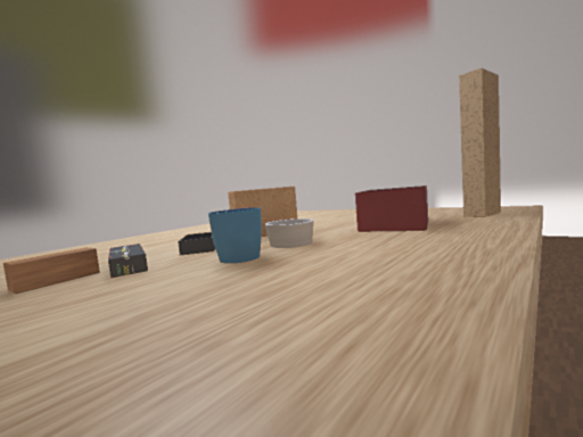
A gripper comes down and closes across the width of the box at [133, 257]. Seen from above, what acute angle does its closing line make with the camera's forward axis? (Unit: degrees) 60°
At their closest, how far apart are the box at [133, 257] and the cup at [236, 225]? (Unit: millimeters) 66 millimetres
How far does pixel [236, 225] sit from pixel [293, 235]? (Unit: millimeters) 82 millimetres
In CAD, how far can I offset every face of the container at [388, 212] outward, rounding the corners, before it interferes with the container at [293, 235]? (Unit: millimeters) 76 millimetres
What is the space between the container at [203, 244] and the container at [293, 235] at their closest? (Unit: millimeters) 67 millimetres
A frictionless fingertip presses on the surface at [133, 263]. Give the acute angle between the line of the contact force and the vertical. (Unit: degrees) 90°
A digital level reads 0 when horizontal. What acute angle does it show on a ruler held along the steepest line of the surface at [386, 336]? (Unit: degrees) 0°
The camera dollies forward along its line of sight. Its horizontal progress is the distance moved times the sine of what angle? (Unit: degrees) 84°
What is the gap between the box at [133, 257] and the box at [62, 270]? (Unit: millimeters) 10 millimetres
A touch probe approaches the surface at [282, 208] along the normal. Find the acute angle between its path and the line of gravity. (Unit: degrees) 90°
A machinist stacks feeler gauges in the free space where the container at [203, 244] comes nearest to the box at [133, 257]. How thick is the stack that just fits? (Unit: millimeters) 39 millimetres
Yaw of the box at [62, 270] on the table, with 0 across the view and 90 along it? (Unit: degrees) 54°
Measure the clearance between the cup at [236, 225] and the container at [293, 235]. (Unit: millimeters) 25 millimetres
